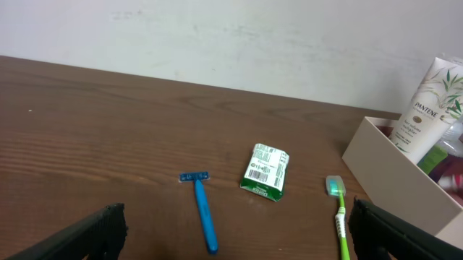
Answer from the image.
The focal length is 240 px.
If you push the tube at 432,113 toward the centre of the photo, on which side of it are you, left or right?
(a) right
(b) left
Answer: (a)
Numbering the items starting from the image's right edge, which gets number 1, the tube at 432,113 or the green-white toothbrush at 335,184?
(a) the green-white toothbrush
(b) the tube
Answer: (b)
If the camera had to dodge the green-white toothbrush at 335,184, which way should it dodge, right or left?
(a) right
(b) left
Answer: (b)
